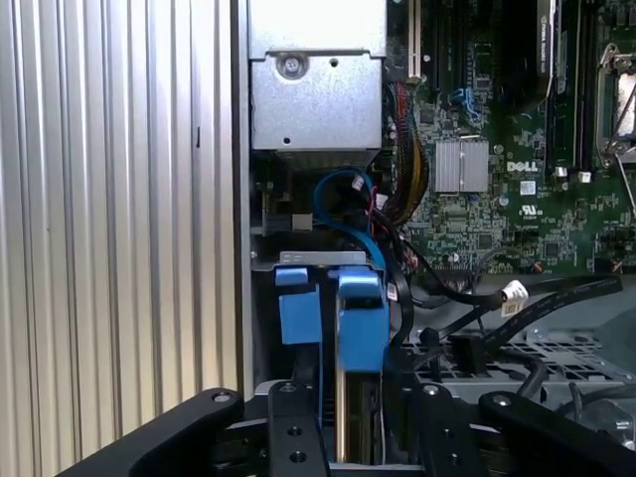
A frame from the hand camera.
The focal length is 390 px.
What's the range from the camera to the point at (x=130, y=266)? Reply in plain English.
Around 36.0 cm.
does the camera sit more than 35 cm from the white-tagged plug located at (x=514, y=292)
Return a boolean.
false
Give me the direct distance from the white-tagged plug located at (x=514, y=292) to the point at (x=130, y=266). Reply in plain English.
Approximately 31.6 cm.
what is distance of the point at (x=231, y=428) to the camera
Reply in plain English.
Looks like 10.2 cm.
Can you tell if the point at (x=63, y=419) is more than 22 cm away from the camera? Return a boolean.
true
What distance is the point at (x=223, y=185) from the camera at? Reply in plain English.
The point at (x=223, y=185) sits about 35.8 cm away.
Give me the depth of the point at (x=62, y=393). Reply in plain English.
Looks like 36.5 cm.
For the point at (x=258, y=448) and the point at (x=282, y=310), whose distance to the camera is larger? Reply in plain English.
That's the point at (x=282, y=310).
